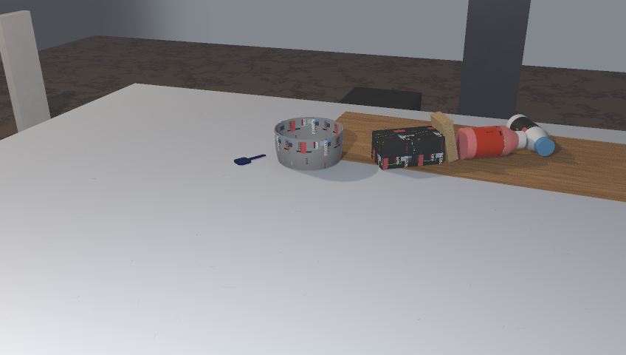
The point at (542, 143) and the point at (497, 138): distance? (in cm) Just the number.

8.0

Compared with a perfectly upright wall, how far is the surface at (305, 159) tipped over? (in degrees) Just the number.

6

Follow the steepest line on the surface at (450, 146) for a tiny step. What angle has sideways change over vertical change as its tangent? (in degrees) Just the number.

1

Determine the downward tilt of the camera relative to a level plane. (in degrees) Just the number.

24

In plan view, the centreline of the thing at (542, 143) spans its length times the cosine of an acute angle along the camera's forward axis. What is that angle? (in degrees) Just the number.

5

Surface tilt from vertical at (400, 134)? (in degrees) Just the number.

90

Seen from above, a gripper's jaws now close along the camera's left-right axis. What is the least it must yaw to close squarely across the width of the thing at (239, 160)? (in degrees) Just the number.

54

